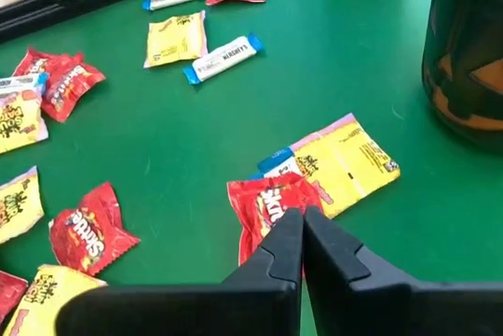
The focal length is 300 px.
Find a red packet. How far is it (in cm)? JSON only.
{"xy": [88, 237], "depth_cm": 27.0}
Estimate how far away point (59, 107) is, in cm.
36.0
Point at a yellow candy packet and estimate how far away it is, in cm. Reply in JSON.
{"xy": [60, 284], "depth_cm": 25.2}
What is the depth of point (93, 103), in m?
0.367
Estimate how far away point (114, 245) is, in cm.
26.4
